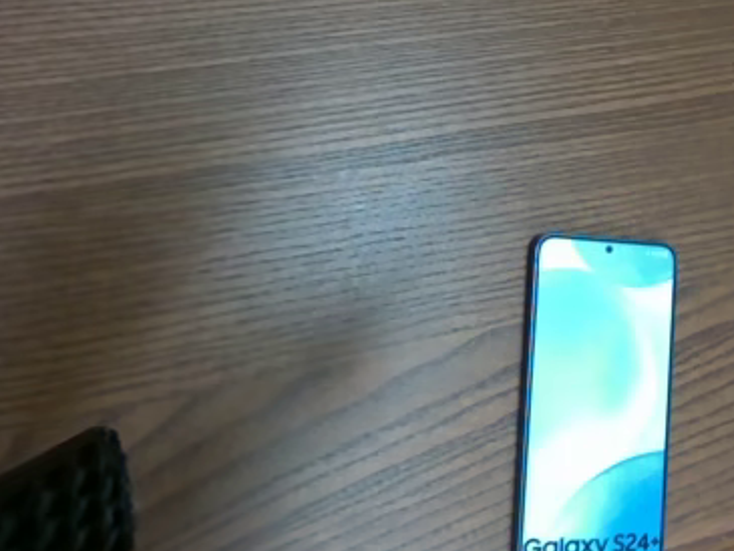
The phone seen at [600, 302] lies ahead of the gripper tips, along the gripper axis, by 7.6 inches.
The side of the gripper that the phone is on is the right.
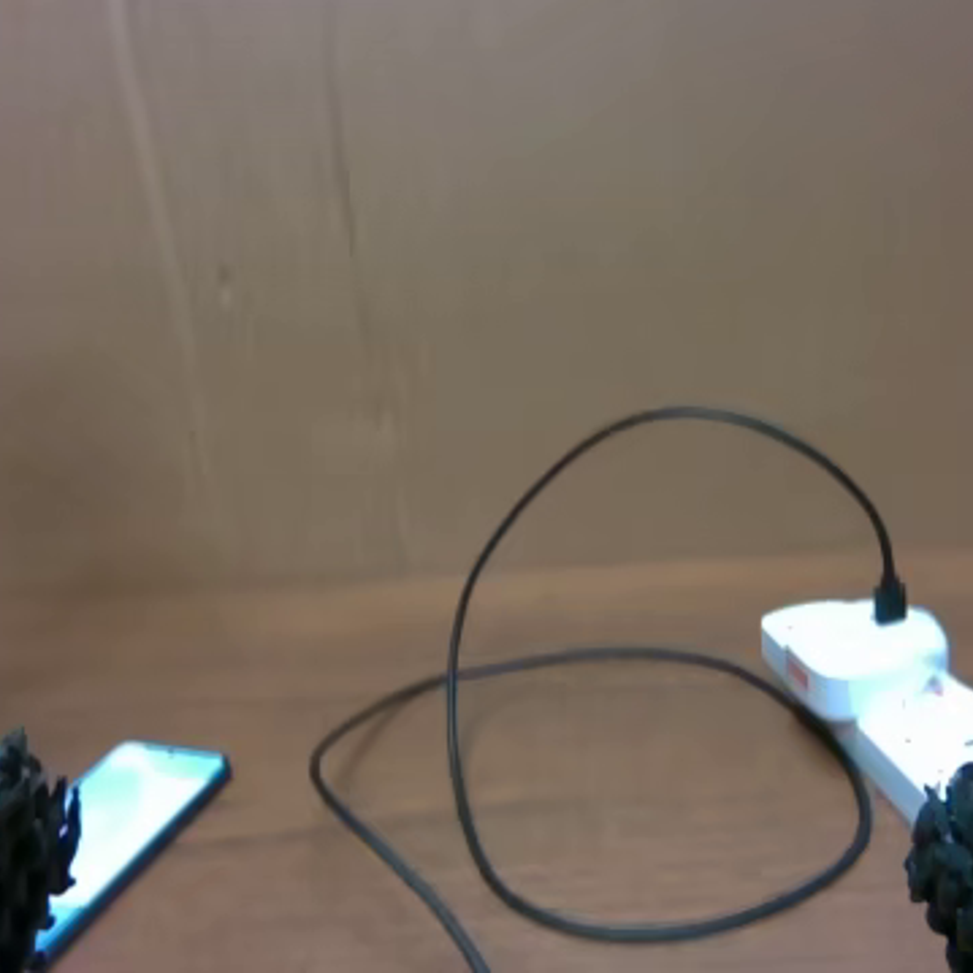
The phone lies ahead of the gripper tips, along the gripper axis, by 10.5 inches.
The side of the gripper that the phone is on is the left.
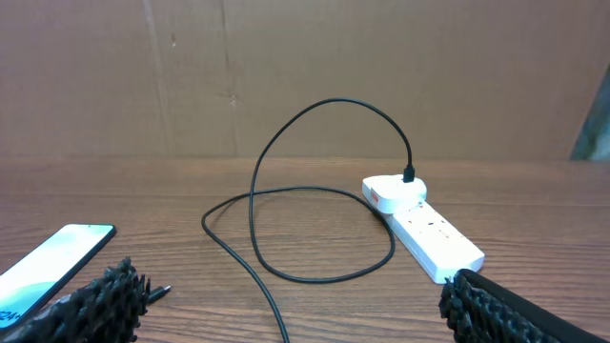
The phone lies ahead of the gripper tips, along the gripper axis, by 7.0 inches.
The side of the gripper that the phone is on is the left.
